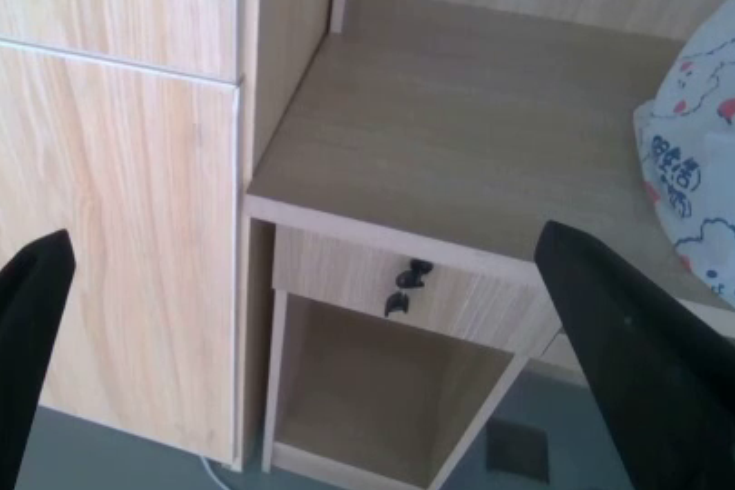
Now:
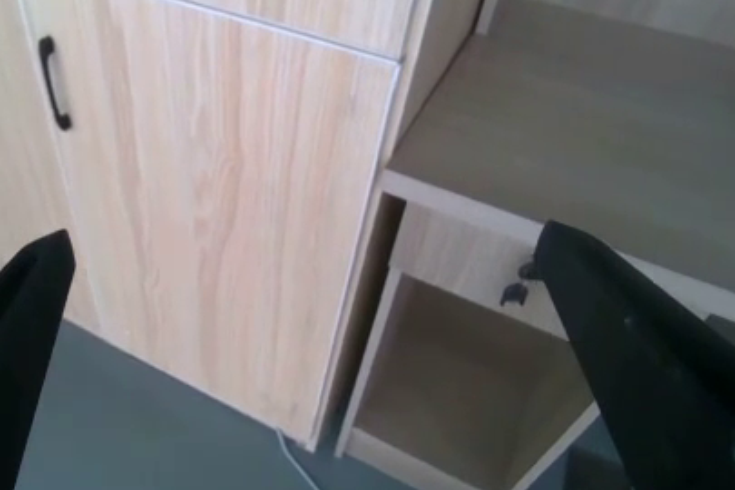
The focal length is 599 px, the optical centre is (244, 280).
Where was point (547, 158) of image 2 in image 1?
[409, 160]
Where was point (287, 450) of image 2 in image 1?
[213, 474]
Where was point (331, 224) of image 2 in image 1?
[205, 254]
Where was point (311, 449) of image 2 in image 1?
[237, 468]
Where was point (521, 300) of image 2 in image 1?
[405, 308]
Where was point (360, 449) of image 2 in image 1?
[286, 461]
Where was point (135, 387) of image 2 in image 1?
[46, 436]
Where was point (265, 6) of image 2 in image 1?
[86, 39]
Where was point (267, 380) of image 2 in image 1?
[178, 411]
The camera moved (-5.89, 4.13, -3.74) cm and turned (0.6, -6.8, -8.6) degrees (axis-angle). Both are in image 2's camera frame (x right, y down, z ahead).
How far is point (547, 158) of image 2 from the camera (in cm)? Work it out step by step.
Match in image 1: (409, 160)
Lens distortion: small
Without the rotation = (409, 160) rotated by (-0.6, 6.8, 8.6) degrees = (504, 194)
Disparity in x = 504 − 547 = -43 px
Pixels from centre = 504 − 244 = 260 px
Depth = (focal length × move right − pixels from centre × move ahead) ÷ disparity = (599 × (-5.89) − 260 × (-3.74)) ÷ (-43) = (-3528.11 − (-972.4)) ÷ (-43) = -2555.71 ÷ (-43) = 59.4 cm
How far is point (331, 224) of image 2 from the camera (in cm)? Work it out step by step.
Match in image 1: (205, 254)
Lens distortion: small
Without the rotation = (205, 254) rotated by (-0.6, 6.8, 8.6) degrees = (280, 260)
Disparity in x = 280 − 331 = -51 px
Pixels from centre = 280 − 244 = 36 px
Depth = (focal length × move right − pixels from centre × move ahead) ÷ disparity = (599 × (-5.89) − 36 × (-3.74)) ÷ (-51) = (-3528.11 − (-134.64)) ÷ (-51) = -3393.47 ÷ (-51) = 66.5 cm
